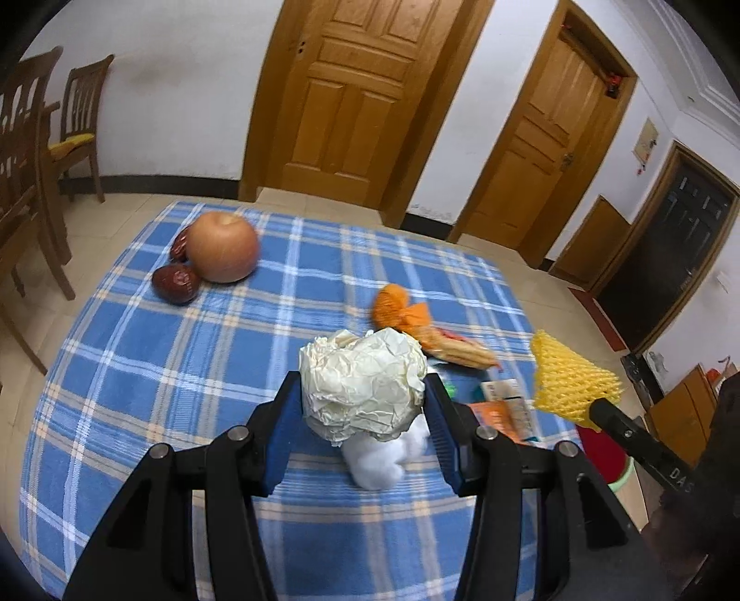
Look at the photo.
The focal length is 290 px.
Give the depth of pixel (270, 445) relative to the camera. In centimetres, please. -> 7
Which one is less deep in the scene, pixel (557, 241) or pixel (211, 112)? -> pixel (211, 112)
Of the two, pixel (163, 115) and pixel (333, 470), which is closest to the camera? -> pixel (333, 470)
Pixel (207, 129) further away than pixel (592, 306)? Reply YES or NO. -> NO
